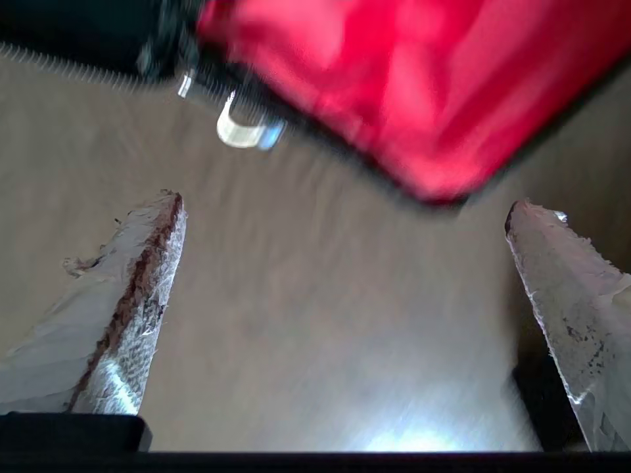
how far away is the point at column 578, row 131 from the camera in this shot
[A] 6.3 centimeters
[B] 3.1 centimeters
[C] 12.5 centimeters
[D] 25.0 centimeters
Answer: D
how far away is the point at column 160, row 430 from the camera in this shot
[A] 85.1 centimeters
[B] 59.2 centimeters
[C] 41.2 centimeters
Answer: C
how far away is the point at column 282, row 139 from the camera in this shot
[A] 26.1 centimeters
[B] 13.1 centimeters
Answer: A
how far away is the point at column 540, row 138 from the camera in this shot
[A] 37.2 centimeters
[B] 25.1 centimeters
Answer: B
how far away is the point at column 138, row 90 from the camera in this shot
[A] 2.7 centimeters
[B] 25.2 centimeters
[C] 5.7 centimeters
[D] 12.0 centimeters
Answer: B
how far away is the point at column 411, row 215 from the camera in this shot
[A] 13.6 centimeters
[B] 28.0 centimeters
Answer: B
